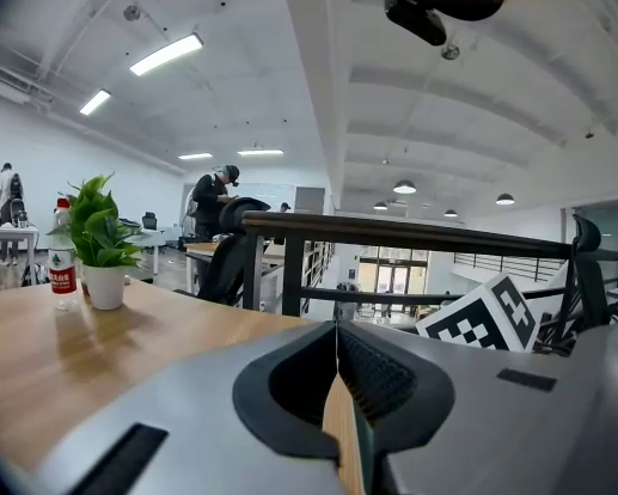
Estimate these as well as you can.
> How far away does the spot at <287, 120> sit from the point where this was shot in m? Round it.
3.9 metres
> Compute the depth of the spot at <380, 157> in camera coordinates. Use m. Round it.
4.9 metres
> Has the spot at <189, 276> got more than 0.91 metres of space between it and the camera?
yes
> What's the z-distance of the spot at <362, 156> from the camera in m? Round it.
5.0 metres
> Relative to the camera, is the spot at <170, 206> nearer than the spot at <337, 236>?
no
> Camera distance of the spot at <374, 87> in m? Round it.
2.4 metres
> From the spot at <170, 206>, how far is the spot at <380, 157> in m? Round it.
7.2 metres
